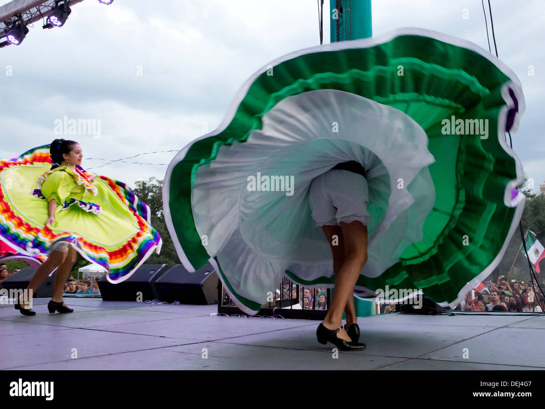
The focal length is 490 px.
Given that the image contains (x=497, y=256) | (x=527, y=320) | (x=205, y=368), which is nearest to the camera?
(x=205, y=368)

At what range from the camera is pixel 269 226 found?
2680mm

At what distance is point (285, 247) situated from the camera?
2.75 metres

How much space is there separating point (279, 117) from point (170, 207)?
72 cm

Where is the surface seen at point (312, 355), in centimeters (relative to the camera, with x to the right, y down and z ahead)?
(18, 66, 213)

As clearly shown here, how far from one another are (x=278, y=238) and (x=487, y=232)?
3.57 ft

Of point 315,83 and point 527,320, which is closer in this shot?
point 315,83

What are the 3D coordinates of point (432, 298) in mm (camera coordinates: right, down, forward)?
(925, 542, 2814)

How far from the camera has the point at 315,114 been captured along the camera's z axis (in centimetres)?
212

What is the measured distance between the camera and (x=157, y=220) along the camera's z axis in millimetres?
29737

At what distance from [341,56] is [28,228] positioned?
10.5 feet

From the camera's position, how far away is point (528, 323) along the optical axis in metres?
3.25

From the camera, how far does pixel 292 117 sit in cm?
216

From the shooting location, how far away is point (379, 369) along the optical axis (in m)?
1.79

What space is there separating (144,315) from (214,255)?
6.28ft

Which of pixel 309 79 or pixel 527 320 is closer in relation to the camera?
pixel 309 79

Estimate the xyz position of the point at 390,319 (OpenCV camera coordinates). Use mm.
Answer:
(908, 887, 3750)

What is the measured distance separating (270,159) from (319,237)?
643 millimetres

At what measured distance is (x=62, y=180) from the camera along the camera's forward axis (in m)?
4.15

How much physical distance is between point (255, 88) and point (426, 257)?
54.7 inches

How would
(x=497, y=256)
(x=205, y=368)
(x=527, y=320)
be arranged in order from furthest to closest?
(x=527, y=320)
(x=497, y=256)
(x=205, y=368)

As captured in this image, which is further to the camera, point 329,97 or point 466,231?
point 466,231

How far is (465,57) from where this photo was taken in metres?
1.95
